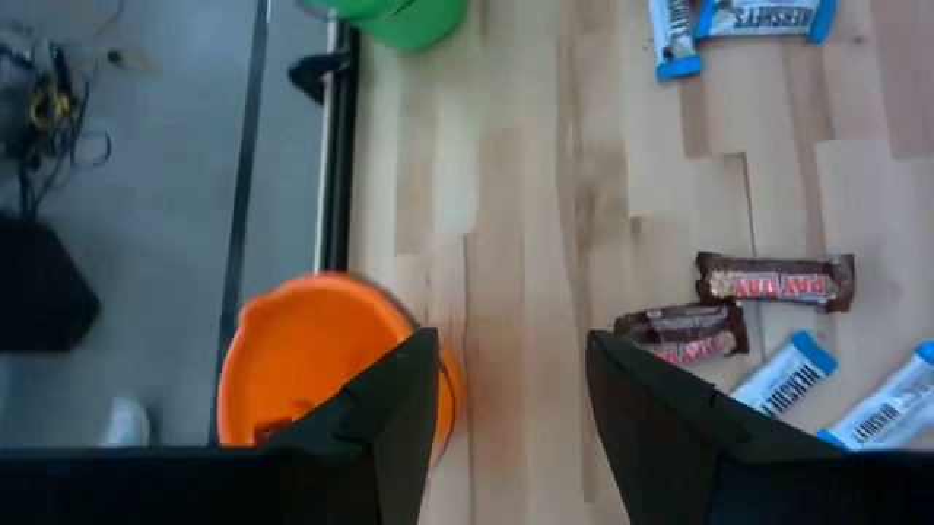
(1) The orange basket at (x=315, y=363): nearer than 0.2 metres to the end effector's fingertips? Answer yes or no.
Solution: No.
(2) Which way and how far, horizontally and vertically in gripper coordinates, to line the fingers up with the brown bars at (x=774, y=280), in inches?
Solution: The sideways and vertical offset from the gripper's axis to the brown bars at (x=774, y=280) is 7.7 inches right and 2.5 inches down.
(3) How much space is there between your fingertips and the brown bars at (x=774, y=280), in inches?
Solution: The gap between the jaw tips and the brown bars at (x=774, y=280) is about 11.4 inches.
